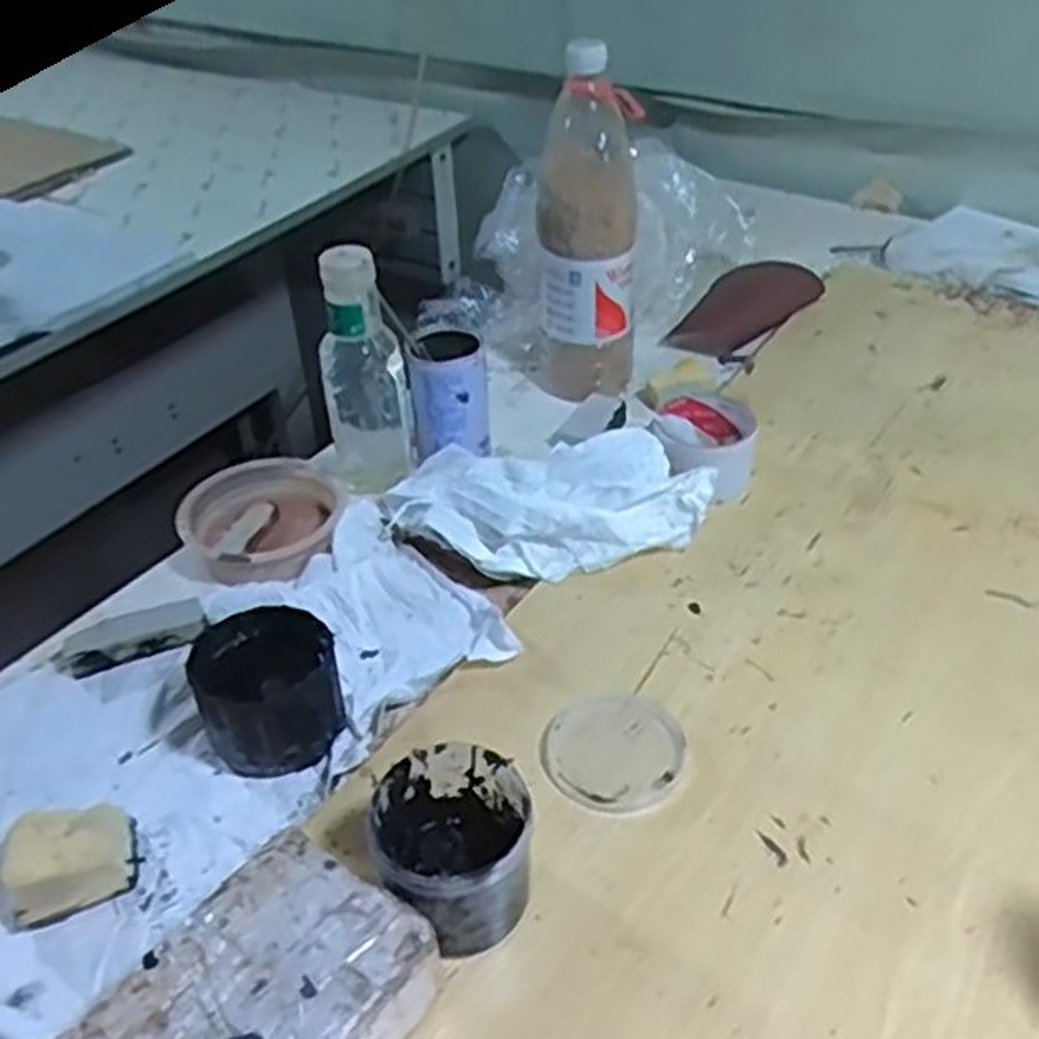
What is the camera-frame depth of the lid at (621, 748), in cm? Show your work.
Edge pixels: (539, 752), (685, 752)
Physical span across the view ~ 8.9 cm
Span in the image = 685 - 539 = 146 px
Focal length ~ 990 px
Depth = focal length * physical span / span in the image = 990 * 8.9 / 146 = 60.3 cm
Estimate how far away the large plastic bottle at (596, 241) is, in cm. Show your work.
Edge pixels: (591, 37), (578, 401)
Physical span across the view ~ 32.5 cm
Span in the image = sqrt((591 - 578)**2 + (401 - 37)**2) = 364 px
Depth = focal length * physical span / span in the image = 990 * 32.5 / 364 = 88.4 cm
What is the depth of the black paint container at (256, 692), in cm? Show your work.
Edge pixels: (268, 605), (268, 778)
Physical span across the view ~ 10.9 cm
Span in the image = 778 - 605 = 173 px
Depth = focal length * physical span / span in the image = 990 * 10.9 / 173 = 62.4 cm
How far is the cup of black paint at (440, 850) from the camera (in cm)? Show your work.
Edge pixels: (449, 741), (449, 958)
Physical span across the view ~ 11.3 cm
Span in the image = 958 - 741 = 217 px
Depth = focal length * physical span / span in the image = 990 * 11.3 / 217 = 51.6 cm
